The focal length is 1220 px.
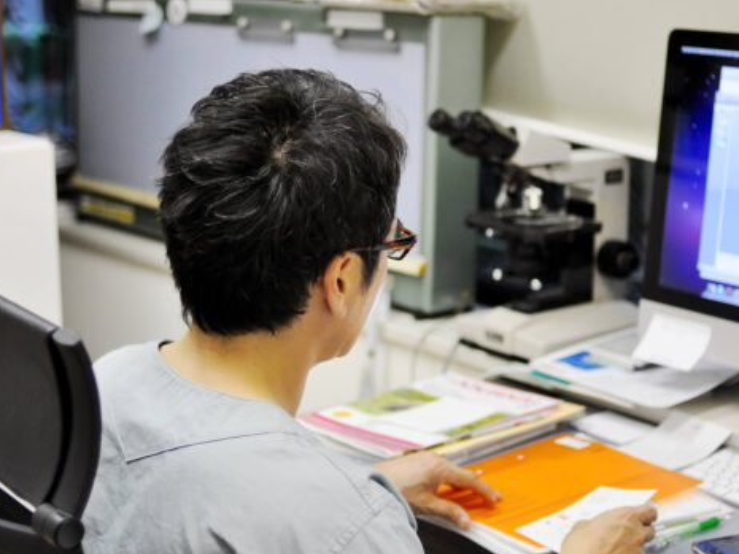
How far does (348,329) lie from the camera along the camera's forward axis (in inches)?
49.1

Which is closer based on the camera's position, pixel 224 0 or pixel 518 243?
pixel 518 243

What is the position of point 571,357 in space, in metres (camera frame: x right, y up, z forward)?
(0.34, -0.14, 2.04)

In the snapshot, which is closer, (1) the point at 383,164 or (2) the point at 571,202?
(1) the point at 383,164

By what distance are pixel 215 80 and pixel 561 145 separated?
3.30ft

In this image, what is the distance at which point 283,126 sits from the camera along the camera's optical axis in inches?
45.2

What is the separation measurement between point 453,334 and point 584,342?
29 centimetres

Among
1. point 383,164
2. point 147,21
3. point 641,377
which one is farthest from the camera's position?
point 147,21

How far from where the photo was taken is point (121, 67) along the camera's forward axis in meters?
3.17

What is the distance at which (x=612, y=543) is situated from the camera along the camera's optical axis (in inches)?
56.1

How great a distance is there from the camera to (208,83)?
9.44 feet

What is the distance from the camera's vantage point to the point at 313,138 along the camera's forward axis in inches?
44.8

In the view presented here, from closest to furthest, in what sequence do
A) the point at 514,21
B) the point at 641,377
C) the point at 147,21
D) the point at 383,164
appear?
the point at 383,164
the point at 641,377
the point at 514,21
the point at 147,21

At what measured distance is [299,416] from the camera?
1.88 meters

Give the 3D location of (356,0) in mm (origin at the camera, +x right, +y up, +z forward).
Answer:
(-24, 532, 2331)

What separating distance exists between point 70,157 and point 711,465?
2.28 m

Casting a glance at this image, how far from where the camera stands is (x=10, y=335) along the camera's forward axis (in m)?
0.89

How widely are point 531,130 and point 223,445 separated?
1217 millimetres

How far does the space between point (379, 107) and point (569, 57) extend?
1.22 meters

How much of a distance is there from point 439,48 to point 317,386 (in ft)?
2.58

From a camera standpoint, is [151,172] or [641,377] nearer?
[641,377]

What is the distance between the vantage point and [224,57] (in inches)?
110

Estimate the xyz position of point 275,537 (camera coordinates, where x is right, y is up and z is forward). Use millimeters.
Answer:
(-81, -225, 1049)
